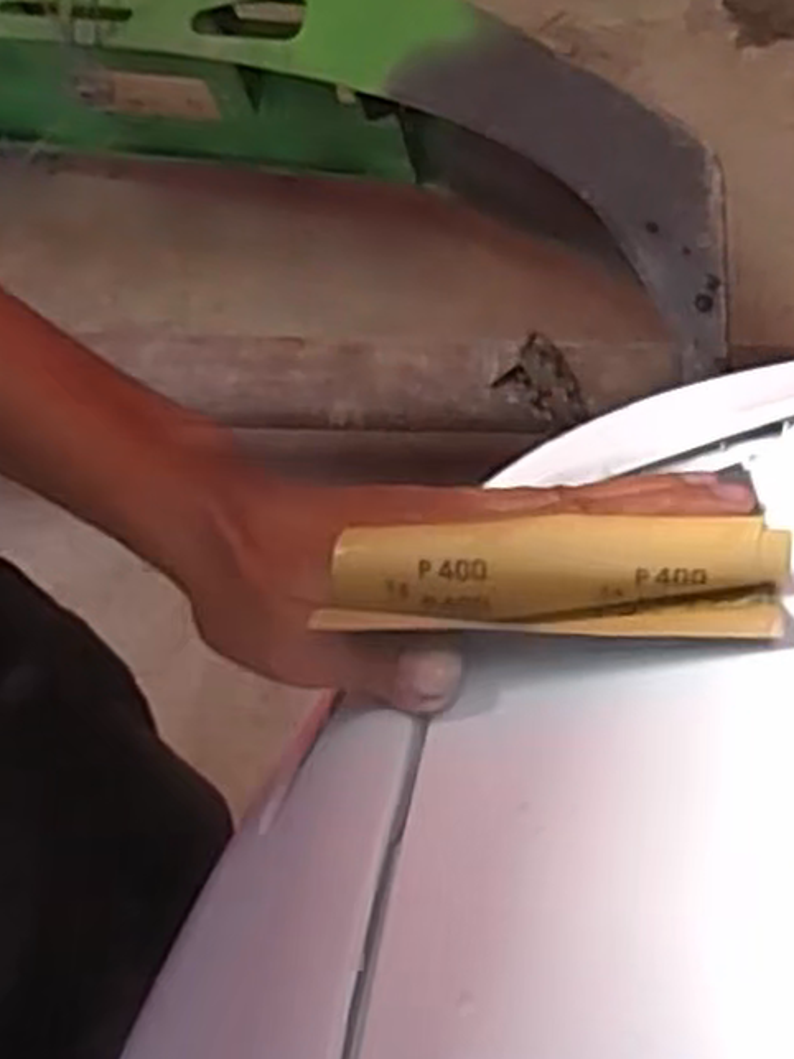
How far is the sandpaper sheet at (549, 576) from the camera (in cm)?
37.5
